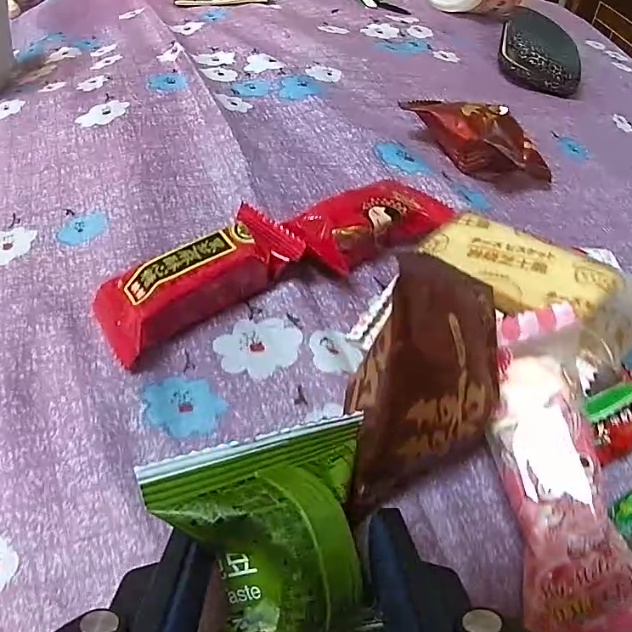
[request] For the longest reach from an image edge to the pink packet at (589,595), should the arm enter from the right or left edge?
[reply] left
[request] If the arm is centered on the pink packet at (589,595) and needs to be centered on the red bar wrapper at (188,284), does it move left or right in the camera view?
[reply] left
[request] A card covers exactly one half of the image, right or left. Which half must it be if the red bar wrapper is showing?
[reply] right
